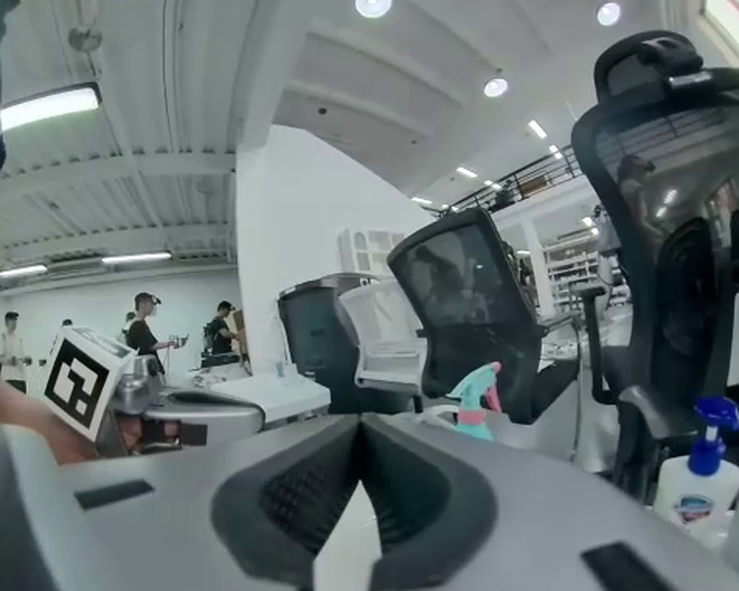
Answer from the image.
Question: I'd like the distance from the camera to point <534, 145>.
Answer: about 177.2 inches

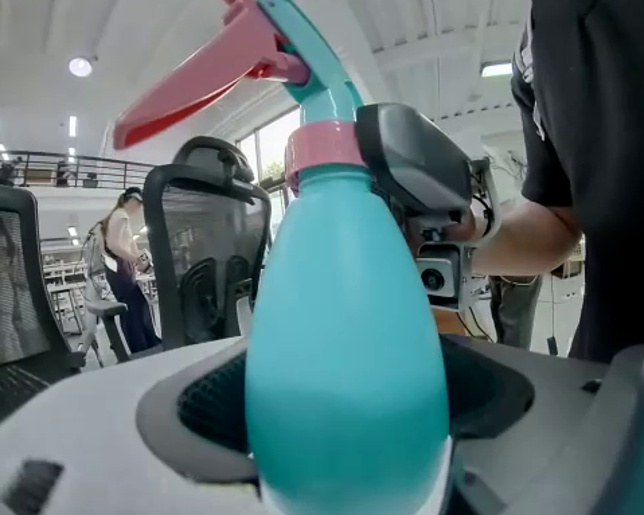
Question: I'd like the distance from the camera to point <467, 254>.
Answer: about 5.2 inches

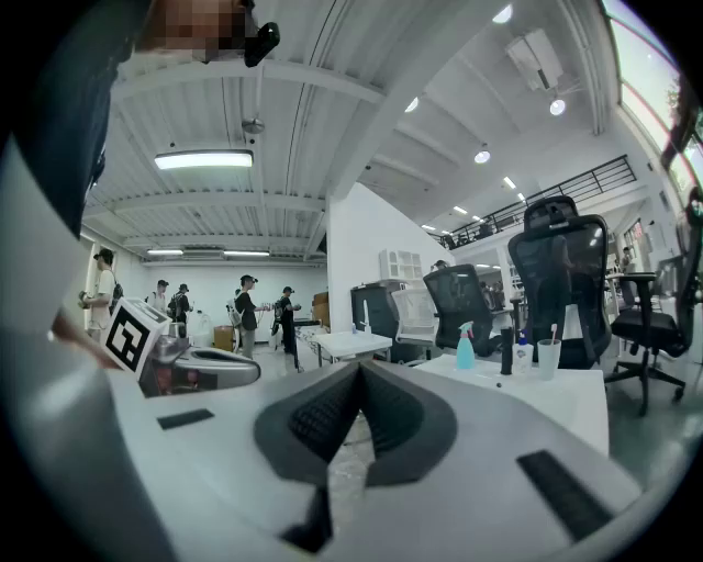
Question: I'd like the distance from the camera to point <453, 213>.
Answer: about 248.6 inches

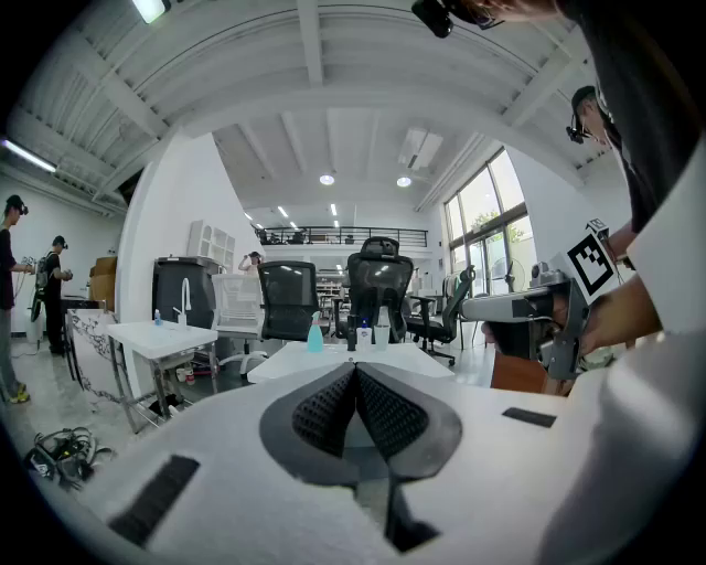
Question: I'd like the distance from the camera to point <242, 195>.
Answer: about 219.8 inches

